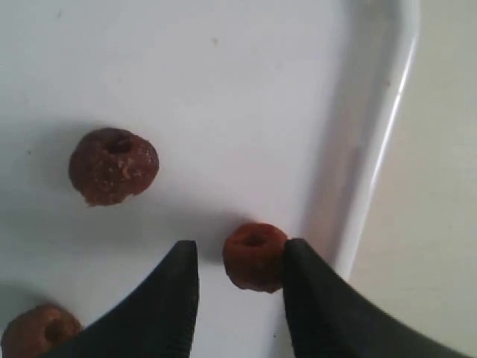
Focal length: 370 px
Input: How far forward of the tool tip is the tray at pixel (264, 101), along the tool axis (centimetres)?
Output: 3.2 centimetres
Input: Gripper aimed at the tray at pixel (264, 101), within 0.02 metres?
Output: No
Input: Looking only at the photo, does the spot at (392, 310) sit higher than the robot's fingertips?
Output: No
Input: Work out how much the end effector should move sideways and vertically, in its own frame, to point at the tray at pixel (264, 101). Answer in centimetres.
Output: Right by 0.8 centimetres, up by 4.9 centimetres
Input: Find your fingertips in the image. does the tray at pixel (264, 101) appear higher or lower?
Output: Higher
